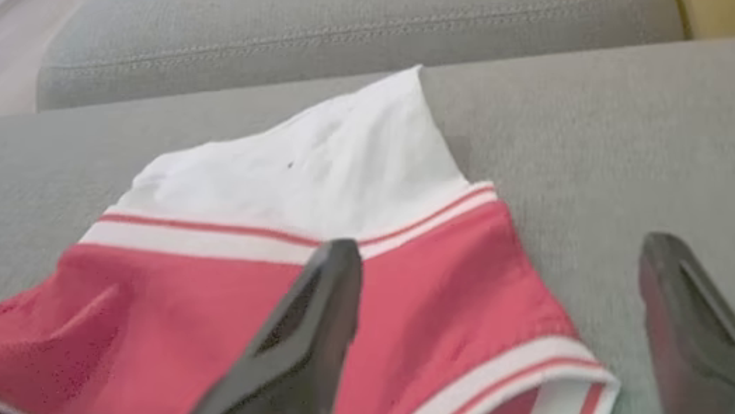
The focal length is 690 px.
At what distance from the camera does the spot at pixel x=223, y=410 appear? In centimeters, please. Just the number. 8
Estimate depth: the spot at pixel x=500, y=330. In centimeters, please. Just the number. 20
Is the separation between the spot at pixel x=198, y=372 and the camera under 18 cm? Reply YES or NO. NO
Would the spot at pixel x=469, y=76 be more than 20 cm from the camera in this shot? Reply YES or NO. YES
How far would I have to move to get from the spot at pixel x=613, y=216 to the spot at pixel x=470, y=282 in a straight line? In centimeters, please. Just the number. 6
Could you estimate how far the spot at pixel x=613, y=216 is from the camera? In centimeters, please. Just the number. 24
